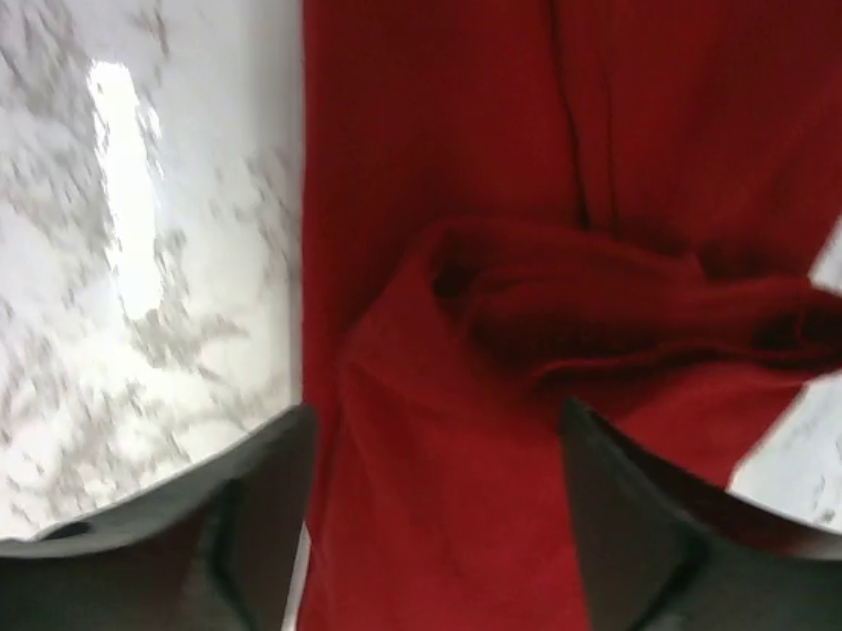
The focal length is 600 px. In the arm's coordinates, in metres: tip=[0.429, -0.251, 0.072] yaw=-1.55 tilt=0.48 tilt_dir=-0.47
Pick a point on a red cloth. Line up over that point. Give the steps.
Red cloth: pixel (581, 177)
Spot straight below the gripper: (419, 376)
Offset right in the picture ~ 0.054 m
Offset up in the picture ~ 0.047 m
Picture right, in the arm's axes = (cos(yaw), sin(yaw)) = (cos(-1.55), sin(-1.55)) = (0.021, -1.000)
Picture up, in the arm's axes = (-sin(yaw), cos(yaw)) = (1.000, 0.021)
Move = offset right * picture right + offset up * picture up = 0.054 * (0.021, -1.000) + 0.047 * (1.000, 0.021) = (0.048, -0.053) m
New position = tip + move = (0.429, -0.251) + (0.048, -0.053) = (0.477, -0.304) m
Length of the move = sqrt(0.048**2 + (-0.053)**2) = 0.072 m
Already lined up (within 0.02 m)? 0.072 >= 0.02, so no
